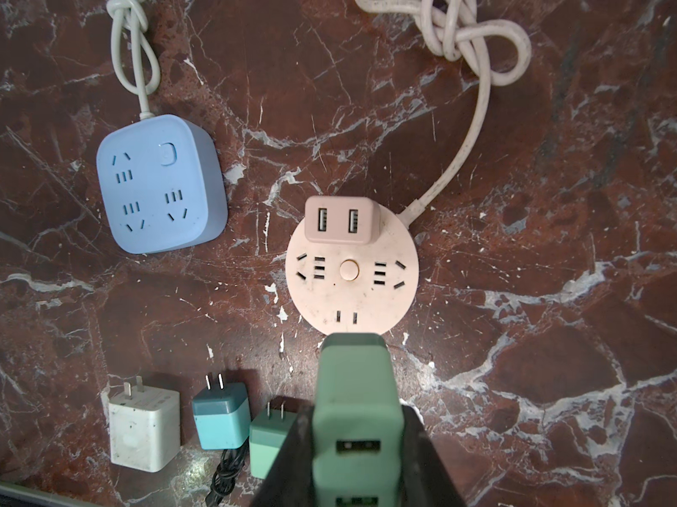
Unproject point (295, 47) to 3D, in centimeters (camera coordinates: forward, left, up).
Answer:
(23.6, 3.5, 15.7)

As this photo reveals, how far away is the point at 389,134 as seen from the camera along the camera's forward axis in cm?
22.4

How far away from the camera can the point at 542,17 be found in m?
0.194

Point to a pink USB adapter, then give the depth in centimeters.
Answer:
(340, 219), 16.3 centimeters

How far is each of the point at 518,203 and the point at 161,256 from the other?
1.033 feet

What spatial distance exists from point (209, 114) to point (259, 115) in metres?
0.047

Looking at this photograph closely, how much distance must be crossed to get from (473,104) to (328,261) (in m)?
0.154

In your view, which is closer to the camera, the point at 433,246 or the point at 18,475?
the point at 433,246

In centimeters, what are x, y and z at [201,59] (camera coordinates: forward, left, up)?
(25.6, 11.8, 15.8)

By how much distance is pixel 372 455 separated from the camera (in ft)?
0.255

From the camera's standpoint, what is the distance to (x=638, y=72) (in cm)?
18.3

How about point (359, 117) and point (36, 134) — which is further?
point (36, 134)

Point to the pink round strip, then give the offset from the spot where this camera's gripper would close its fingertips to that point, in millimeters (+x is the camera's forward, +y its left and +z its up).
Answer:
(352, 281), offset (117, -7, 32)

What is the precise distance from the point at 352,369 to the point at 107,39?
0.360 metres

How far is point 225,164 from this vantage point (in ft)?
0.849

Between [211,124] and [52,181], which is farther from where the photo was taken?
[52,181]

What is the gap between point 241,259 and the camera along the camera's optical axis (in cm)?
26.3

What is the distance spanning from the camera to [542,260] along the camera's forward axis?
0.205 m

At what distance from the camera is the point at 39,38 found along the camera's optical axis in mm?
295
